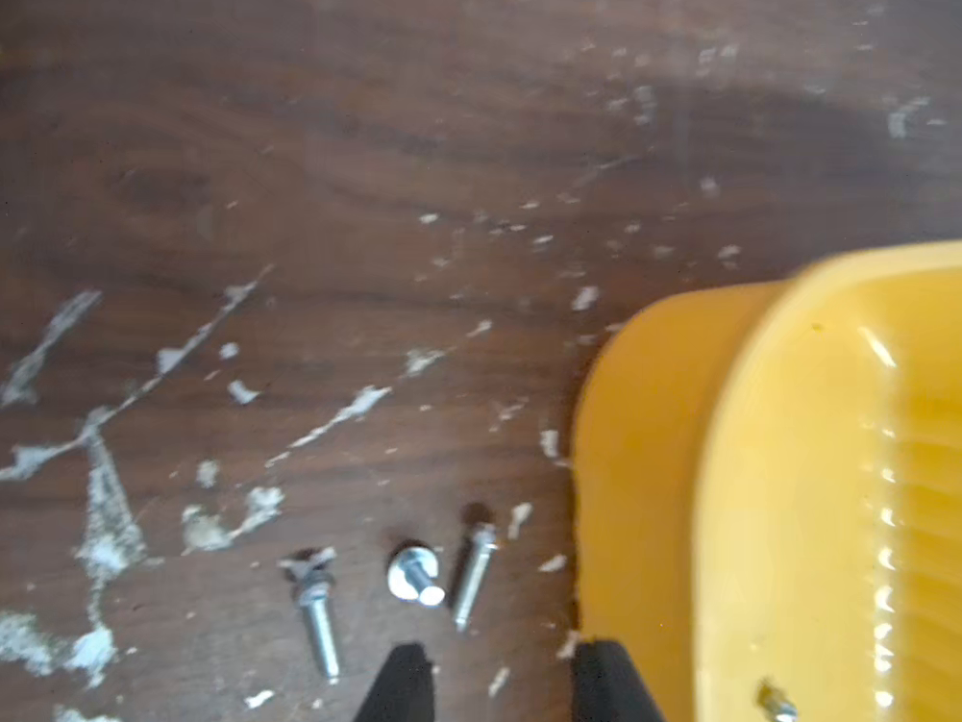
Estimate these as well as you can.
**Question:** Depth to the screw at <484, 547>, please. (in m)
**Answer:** ~0.168 meters.

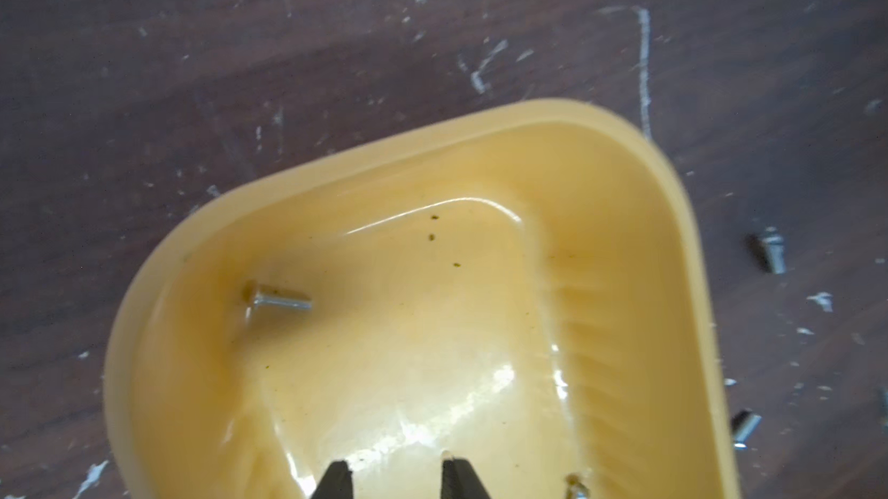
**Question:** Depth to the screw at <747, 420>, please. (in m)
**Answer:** ~0.204 meters.

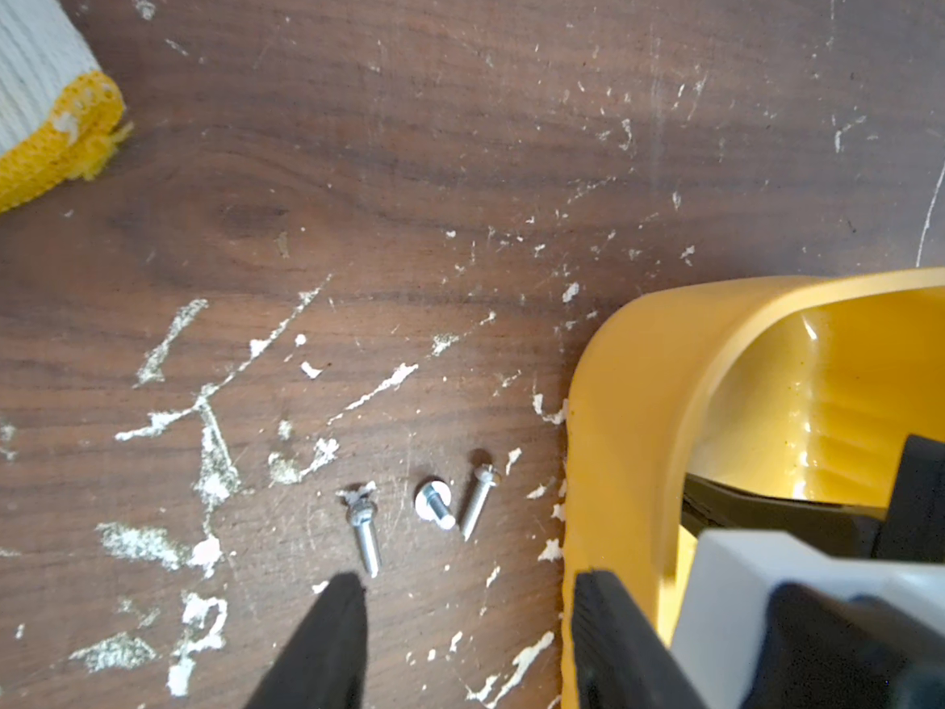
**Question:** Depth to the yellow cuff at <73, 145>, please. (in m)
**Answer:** ~0.122 meters.

